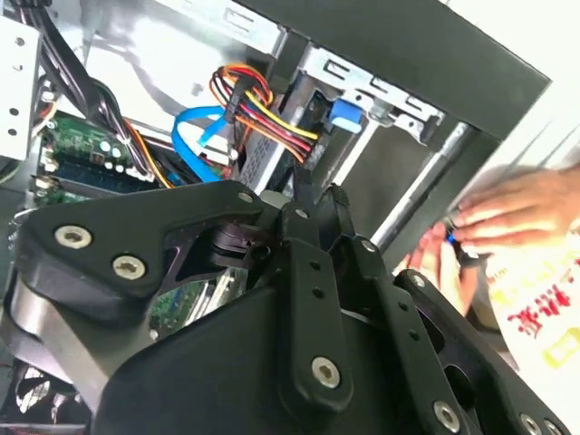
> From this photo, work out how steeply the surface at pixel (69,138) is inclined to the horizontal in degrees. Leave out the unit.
4
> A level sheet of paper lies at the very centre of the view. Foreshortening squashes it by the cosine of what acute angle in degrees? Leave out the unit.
38
